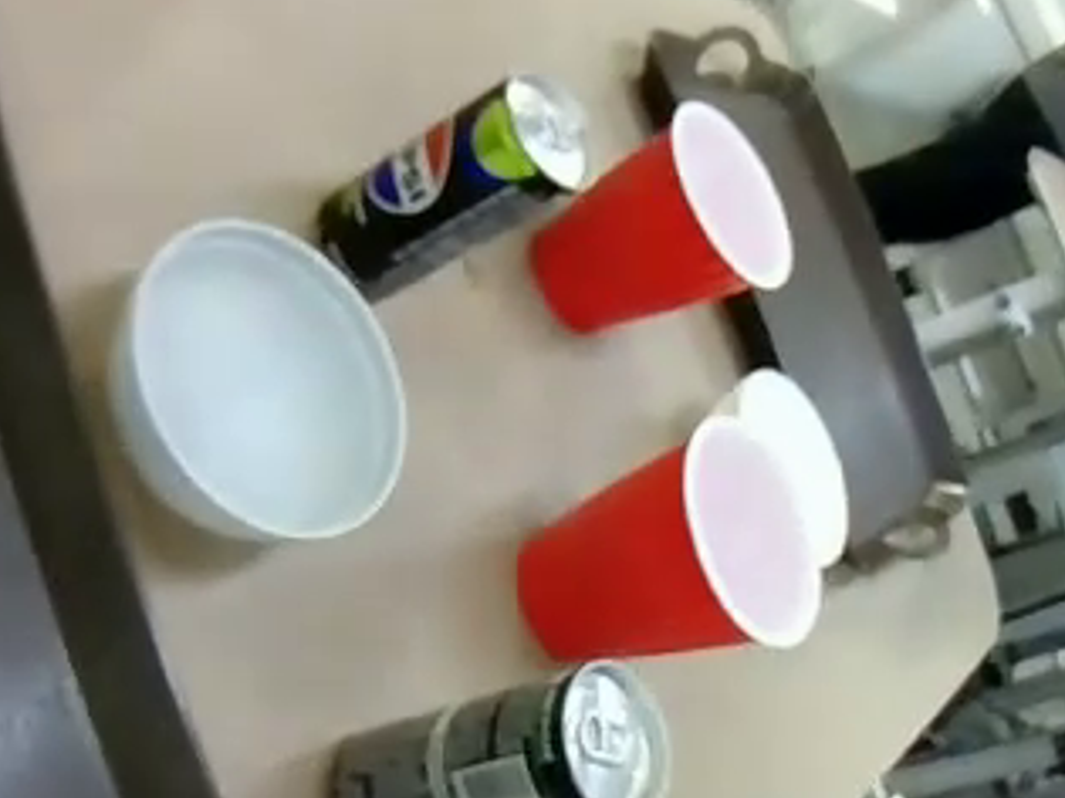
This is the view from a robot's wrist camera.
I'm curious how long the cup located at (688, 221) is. Approximately 5.0 in.
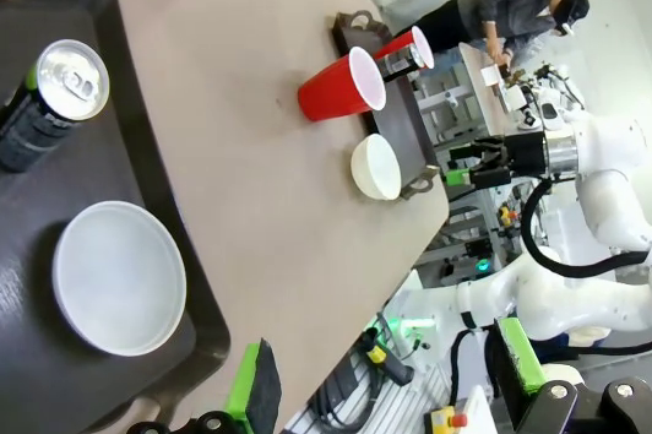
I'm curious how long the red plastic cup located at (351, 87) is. Approximately 5.0 in.
